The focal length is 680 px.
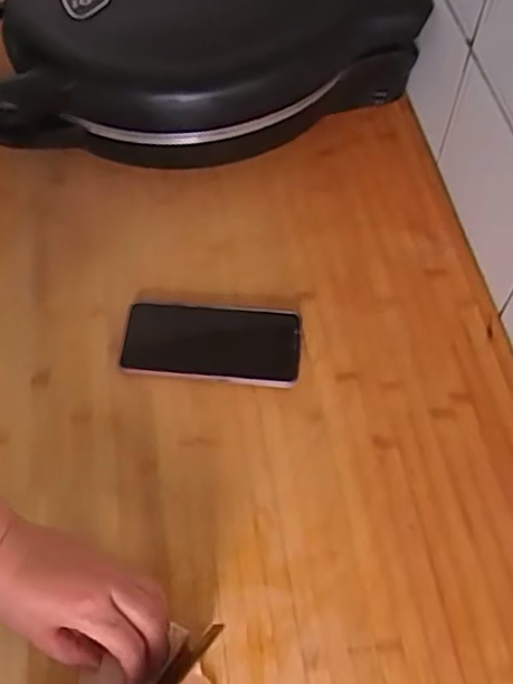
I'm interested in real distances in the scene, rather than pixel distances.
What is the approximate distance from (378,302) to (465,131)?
20.7 cm

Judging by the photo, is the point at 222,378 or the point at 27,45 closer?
the point at 222,378

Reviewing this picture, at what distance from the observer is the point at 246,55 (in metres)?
0.675

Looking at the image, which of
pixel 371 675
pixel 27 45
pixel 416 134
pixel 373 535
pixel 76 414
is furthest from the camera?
pixel 416 134

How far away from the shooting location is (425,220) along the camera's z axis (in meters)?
0.717

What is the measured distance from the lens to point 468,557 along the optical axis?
54.5 cm

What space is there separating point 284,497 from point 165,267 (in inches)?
10.28

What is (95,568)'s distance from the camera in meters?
0.441

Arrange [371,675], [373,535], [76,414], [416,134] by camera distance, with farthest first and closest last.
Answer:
[416,134], [76,414], [373,535], [371,675]

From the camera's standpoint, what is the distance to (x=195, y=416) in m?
0.598

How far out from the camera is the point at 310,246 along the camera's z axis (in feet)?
2.253

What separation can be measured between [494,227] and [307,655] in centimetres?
45.1

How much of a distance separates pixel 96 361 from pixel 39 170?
25.2cm

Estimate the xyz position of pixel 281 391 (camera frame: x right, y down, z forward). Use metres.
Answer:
(0.021, 0.044, 0.610)

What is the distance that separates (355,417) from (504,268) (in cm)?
25.2

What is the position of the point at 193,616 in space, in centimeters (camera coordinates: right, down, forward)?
(-4.9, 21.1, 52.3)

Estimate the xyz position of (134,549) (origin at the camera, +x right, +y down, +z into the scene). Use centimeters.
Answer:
(-10.0, 16.9, 55.0)

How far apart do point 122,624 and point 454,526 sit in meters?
0.273

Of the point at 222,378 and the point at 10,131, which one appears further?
the point at 10,131

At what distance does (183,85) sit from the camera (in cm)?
63.5

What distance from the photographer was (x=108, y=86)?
0.639 meters

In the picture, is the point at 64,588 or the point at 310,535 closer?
the point at 64,588

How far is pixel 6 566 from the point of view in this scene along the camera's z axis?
1.409ft
